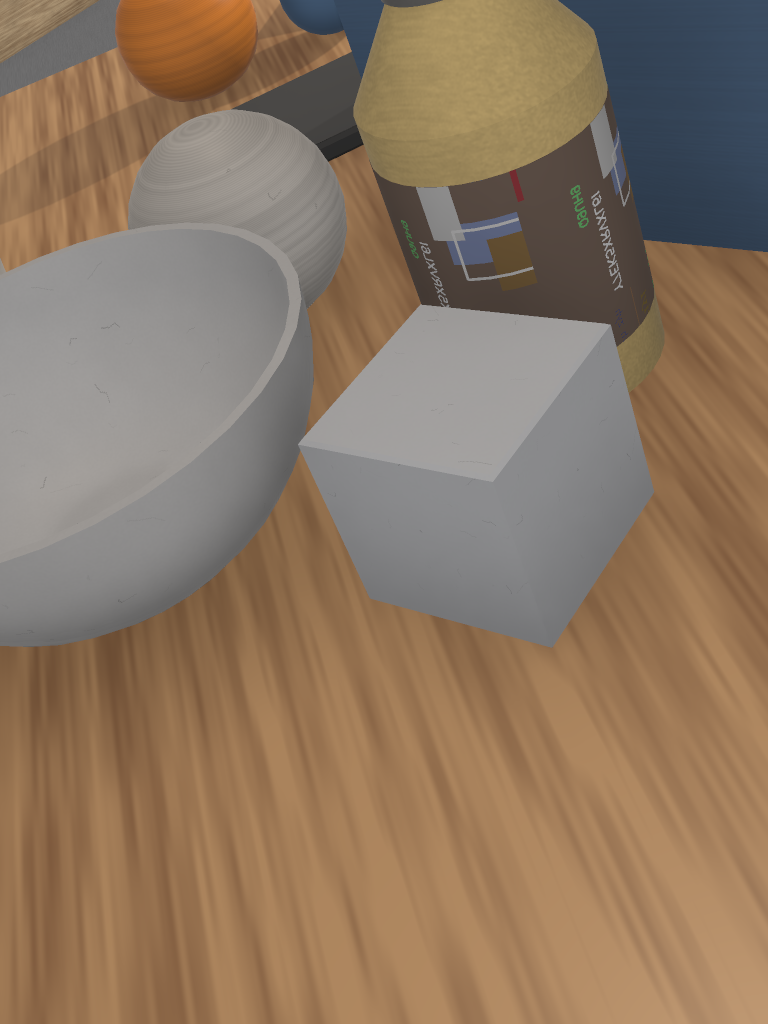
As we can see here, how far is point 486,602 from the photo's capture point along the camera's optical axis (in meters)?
0.297

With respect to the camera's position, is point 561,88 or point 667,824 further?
point 561,88

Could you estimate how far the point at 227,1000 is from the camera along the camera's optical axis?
0.842ft

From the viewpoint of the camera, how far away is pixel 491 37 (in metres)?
0.298

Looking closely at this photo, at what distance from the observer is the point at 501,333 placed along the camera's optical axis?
29.9 centimetres

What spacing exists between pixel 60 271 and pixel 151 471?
63 mm

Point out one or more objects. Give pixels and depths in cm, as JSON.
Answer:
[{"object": "cube", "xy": [484, 468], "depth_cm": 26.7}]

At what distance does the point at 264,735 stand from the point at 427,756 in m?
0.041

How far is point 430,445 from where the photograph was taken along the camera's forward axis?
0.278m

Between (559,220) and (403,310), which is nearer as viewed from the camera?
(559,220)

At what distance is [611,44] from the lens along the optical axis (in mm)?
362

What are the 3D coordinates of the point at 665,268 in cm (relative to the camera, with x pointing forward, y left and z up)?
(38.9, -8.0, 6.9)

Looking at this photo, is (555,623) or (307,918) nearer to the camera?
(307,918)

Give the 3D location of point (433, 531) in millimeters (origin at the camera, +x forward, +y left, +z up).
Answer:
(289, -10, -4)

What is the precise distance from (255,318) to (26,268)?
0.070m

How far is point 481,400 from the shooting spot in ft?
0.930

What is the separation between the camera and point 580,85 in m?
0.305

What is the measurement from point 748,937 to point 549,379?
4.50 inches
